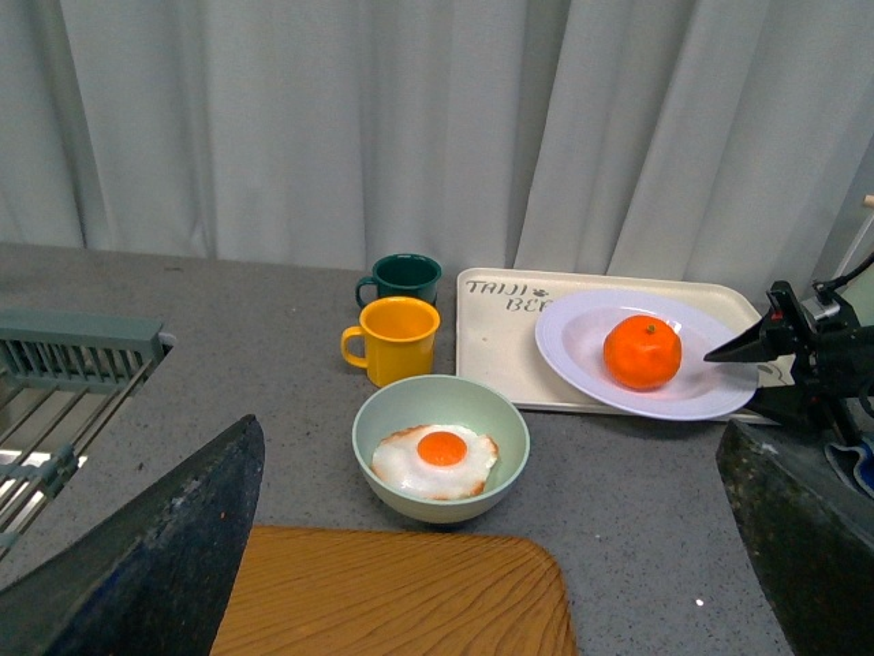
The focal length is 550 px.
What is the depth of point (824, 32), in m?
0.550
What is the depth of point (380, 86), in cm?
62.3
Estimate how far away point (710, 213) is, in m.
0.678
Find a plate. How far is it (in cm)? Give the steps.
Pixel: (705, 390)
Opposite edges: (538, 318), (754, 390)
Size in the image = √((754 - 538)² + (390 - 318)²) = 228 px
Real size ≈ 22.5 cm
Depth = focal length × real size / size in the image = 550 × 22.5 / 228 = 54.3 cm
